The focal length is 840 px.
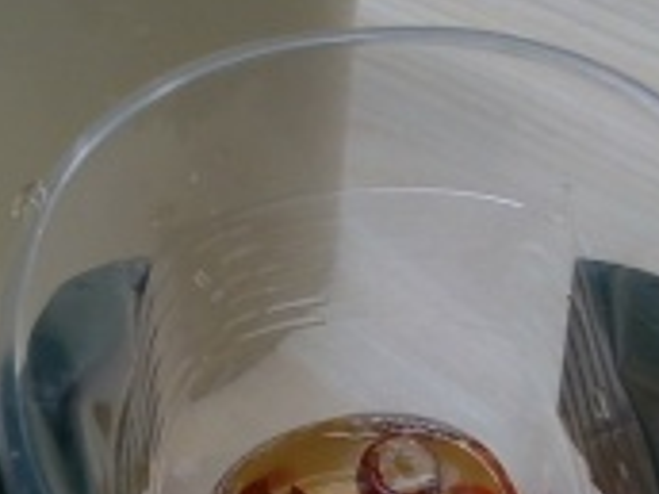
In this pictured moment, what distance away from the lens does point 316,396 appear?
18.4 centimetres

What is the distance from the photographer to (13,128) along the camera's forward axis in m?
0.10

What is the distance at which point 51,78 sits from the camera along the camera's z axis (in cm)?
11.3

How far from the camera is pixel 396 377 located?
18.7 cm

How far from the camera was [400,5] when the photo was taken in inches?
11.64

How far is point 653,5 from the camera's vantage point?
29.7cm

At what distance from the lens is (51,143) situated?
105 mm

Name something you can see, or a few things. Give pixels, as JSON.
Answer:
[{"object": "clear plastic cup", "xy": [415, 381]}]
